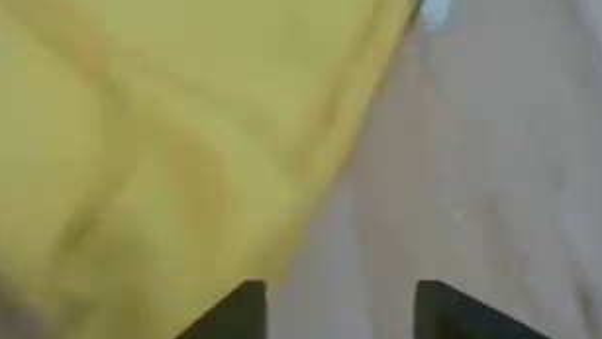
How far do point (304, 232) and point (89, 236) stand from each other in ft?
0.199

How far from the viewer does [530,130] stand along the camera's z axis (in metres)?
0.240

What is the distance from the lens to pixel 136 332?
0.505ft

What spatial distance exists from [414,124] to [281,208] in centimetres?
6.5

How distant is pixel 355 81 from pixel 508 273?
0.261 feet

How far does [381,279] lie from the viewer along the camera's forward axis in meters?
0.189

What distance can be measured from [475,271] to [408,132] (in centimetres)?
5.1

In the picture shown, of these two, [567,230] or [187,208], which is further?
[567,230]

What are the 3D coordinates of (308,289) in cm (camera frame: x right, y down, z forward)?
(0.2, 3.4, 17.9)

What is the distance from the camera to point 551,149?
239mm

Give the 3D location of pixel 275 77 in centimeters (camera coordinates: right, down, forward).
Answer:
(-0.8, -2.9, 20.1)

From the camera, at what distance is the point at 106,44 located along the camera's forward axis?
0.628 feet

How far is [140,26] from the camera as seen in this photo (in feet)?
0.650

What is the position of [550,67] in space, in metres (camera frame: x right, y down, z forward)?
(0.100, -0.041, 0.260)

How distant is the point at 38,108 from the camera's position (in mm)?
175

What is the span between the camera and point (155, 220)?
0.171 m

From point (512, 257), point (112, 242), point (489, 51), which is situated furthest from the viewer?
point (489, 51)

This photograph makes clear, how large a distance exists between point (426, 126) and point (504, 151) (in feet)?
0.104

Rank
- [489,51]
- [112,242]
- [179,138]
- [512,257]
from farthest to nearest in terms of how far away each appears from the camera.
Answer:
[489,51], [512,257], [179,138], [112,242]

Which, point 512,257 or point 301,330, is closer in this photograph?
point 301,330

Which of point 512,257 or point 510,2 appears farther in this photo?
point 510,2

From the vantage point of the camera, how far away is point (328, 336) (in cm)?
17.5

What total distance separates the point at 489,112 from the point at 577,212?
4.7 cm
